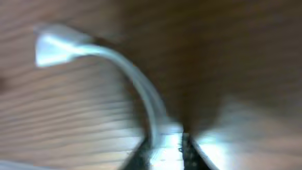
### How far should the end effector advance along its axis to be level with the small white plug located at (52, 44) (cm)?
0.8 centimetres

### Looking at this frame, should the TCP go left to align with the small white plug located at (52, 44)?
Yes

